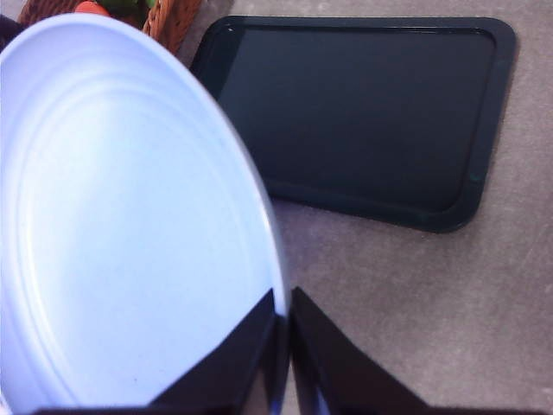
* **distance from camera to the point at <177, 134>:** 5.5 inches
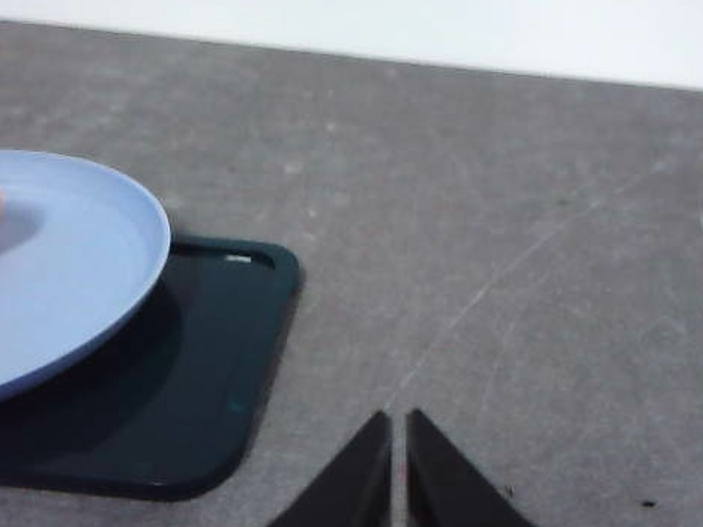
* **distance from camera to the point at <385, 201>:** 17.1 inches
